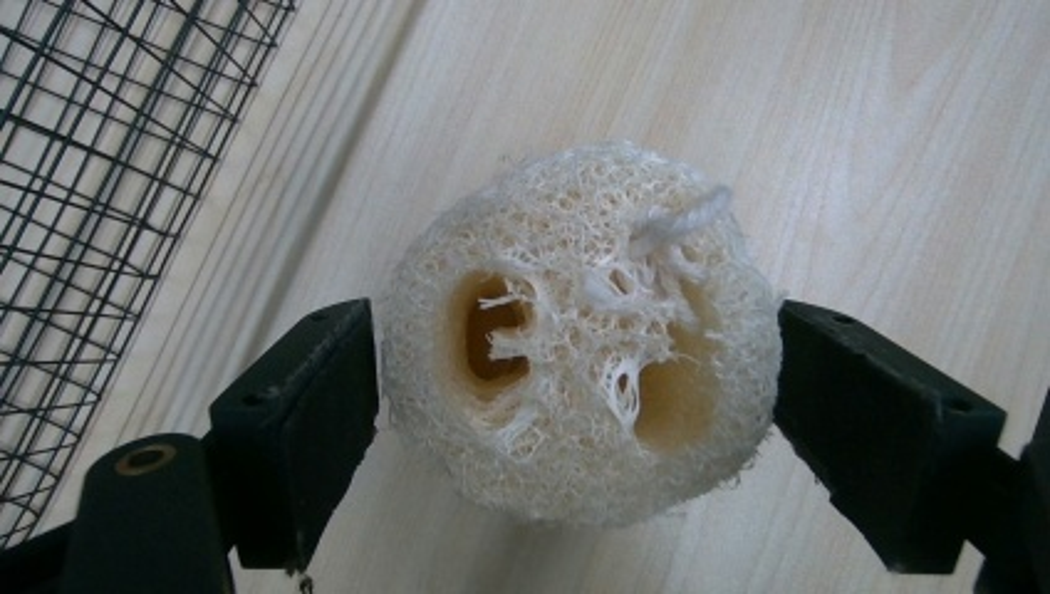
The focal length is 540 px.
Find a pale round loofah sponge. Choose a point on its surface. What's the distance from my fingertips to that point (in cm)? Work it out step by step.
Where the fingertips would meet: pixel (571, 333), depth ≈ 11.4 cm
Pale round loofah sponge: pixel (580, 340), depth ≈ 8.2 cm
Forward = object depth - fingertip depth = 8.2 - 11.4 = -3.2 cm
Right of the fingertips ≈ -0.1 cm
Down from the fingertips ≈ -0.1 cm
Total distance = sqrt(forward^2 + right^2 + down^2) = sqrt((-3.2)^2 + (-0.1)^2 + (-0.1)^2) = 3.2 cm
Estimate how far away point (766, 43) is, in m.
0.167
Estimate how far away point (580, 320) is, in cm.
8.2
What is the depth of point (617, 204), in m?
0.079
